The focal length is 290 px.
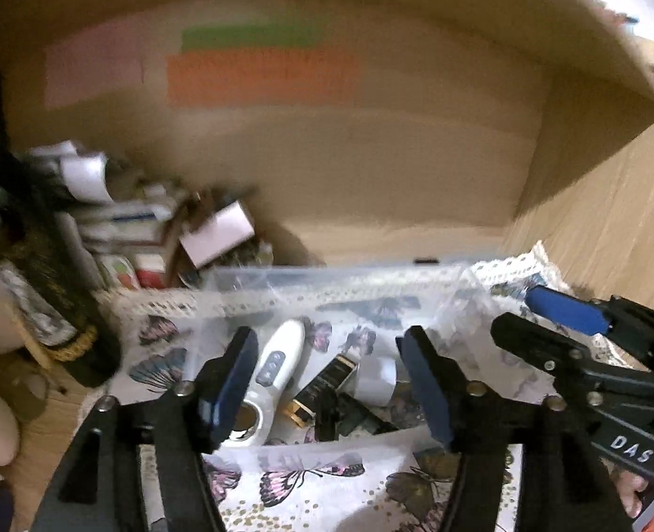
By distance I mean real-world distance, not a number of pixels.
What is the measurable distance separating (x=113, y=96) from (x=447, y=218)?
47.4 centimetres

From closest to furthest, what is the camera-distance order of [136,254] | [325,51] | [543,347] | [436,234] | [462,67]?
[543,347] → [136,254] → [325,51] → [462,67] → [436,234]

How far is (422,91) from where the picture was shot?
28.4cm

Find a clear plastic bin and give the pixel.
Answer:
[331,279]

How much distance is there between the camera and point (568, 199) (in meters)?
0.304

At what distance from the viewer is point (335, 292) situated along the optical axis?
0.327m

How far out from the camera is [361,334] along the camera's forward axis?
290 mm

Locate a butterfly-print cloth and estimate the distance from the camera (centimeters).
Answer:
[312, 477], 17.0 centimeters

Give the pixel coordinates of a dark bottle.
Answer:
(35, 256)

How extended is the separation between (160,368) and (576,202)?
21.41 inches

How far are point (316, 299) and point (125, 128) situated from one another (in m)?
0.297

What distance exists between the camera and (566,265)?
319mm

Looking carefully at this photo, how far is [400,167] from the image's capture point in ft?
1.124

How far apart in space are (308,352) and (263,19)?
1.103 ft

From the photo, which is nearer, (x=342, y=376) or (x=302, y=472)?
(x=302, y=472)

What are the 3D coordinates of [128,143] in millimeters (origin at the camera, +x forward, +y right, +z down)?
(247, -225, -136)

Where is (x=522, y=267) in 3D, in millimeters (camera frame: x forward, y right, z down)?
(377, 306, 5)

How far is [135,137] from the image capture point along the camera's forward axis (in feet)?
0.806

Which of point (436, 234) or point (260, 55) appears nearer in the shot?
point (260, 55)

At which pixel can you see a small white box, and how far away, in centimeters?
(378, 378), 20.6 centimeters

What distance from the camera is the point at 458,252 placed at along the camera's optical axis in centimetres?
44.7
